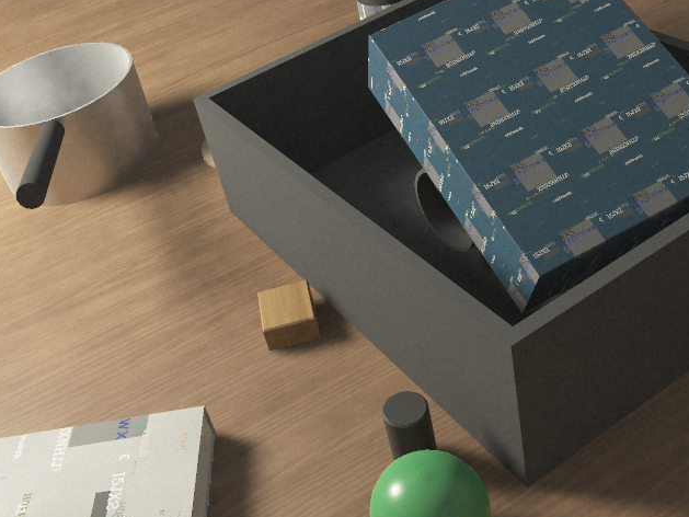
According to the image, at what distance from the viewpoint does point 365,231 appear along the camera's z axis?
56.4cm

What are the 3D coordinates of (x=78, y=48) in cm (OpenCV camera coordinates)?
(-28.9, -22.8, 96.2)

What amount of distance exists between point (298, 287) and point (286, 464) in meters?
0.151

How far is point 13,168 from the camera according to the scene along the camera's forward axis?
2.868 feet

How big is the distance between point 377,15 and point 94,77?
353 mm

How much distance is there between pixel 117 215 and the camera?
2.818 feet

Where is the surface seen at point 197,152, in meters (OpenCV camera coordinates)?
(-0.152, -0.109, 0.921)

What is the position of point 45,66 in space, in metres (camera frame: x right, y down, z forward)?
(-0.327, -0.210, 0.968)

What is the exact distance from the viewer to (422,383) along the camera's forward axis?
1.997 ft

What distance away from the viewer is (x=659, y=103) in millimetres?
586

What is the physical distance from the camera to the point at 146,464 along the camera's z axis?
573 mm

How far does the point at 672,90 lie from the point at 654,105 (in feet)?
0.058

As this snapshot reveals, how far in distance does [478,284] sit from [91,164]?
1.356ft

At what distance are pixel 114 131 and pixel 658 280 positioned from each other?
0.557 meters

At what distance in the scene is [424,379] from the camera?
23.65 inches

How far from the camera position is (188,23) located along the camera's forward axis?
119.1 centimetres

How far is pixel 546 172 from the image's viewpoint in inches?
22.32
